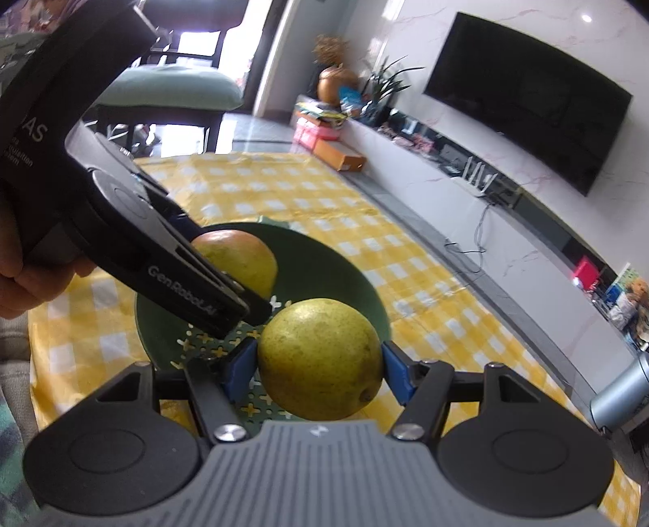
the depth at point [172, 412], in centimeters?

Around 20.6 centimeters.

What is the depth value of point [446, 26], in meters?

Around 1.446 meters.

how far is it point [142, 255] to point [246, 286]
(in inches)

Around 3.4 inches.

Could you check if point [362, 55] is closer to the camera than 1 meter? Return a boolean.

False

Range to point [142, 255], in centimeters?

Around 9.4 centimeters.

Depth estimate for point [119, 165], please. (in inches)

Around 5.1 inches.

